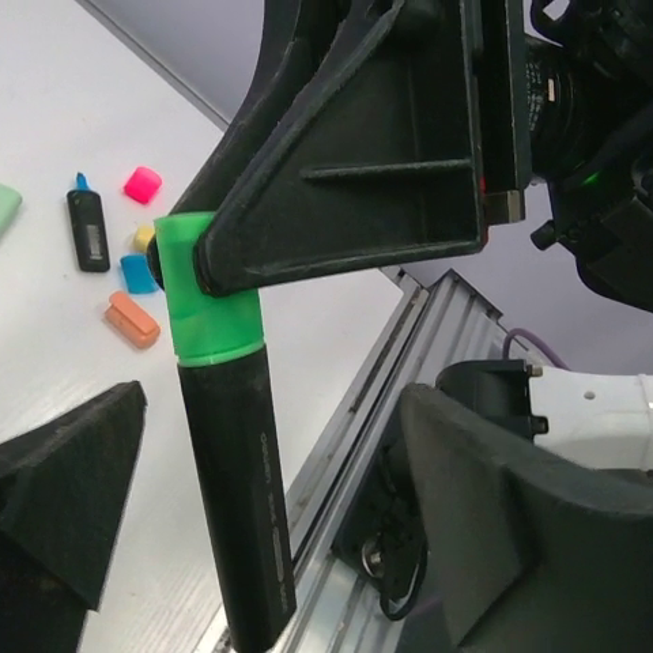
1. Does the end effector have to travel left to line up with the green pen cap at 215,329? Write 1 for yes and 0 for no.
1
